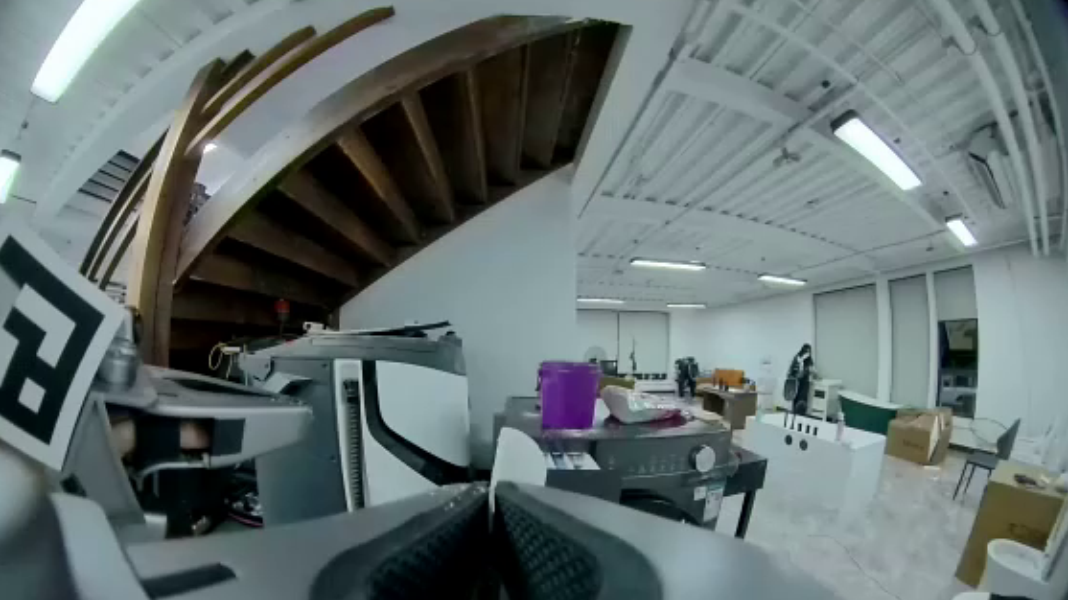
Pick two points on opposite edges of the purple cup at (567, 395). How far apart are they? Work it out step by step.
True size: about 14.7 cm
Endpoints: (539, 395), (597, 395)
Apparent size = 597 - 539 = 58 px
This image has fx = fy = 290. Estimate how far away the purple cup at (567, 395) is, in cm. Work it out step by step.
Distance from the camera = focal length * true size / apparent size = 290 * 14.7 / 58 = 73.5 cm
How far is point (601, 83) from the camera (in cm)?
122.7
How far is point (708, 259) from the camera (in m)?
3.672
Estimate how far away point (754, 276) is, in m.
3.774
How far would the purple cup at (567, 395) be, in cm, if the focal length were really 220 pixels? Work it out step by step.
Distance from the camera = focal length * true size / apparent size = 220 * 14.7 / 58 = 55.8 cm
